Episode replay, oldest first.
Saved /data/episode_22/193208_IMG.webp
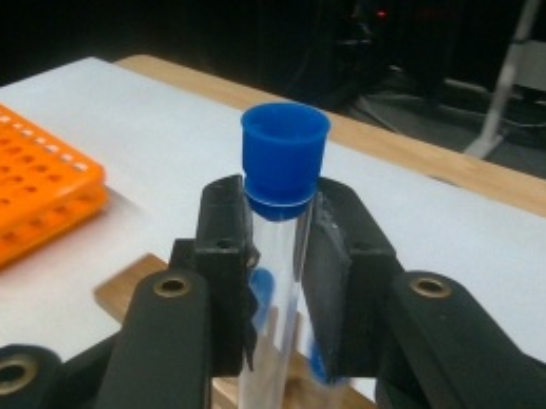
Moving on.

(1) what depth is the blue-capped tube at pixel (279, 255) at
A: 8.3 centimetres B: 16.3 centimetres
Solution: A
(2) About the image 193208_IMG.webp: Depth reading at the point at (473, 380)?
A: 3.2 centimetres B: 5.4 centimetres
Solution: B
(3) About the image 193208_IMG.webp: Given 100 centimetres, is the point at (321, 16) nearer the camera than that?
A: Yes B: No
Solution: B
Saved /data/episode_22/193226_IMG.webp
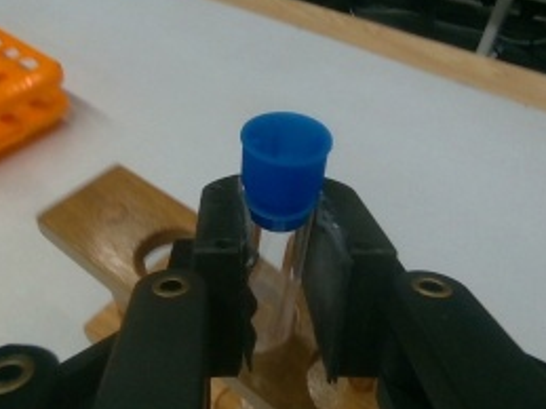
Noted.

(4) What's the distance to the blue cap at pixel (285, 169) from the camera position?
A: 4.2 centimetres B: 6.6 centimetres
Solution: B
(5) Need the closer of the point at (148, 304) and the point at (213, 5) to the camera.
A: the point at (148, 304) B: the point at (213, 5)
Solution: A
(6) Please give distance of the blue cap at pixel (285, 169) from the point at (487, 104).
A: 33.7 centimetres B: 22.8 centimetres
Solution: A
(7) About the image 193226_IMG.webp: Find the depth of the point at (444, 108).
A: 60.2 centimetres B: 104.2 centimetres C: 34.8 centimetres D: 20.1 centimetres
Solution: C
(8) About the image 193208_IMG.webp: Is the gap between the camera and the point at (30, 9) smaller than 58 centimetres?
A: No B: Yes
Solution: A
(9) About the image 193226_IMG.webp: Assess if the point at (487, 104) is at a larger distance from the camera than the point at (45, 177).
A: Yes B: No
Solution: A
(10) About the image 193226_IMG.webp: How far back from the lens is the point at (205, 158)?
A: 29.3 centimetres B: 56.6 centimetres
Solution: A
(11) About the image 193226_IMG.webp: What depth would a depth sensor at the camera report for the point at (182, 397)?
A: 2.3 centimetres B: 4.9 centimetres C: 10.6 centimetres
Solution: B
